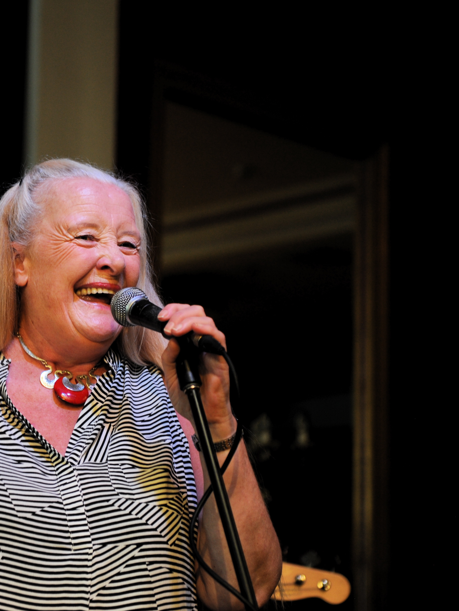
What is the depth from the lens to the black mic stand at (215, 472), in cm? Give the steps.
Edges: (181, 337), (246, 607)
Actual size parallel to the image plane ~ 39.8 cm
Apparent size = sqrt((246 - 181)**2 + (607 - 337)**2) = 278 px
Focal length ~ 940 px
Distance from the camera = focal length * actual size / apparent size = 940 * 39.8 / 278 = 134.6 cm
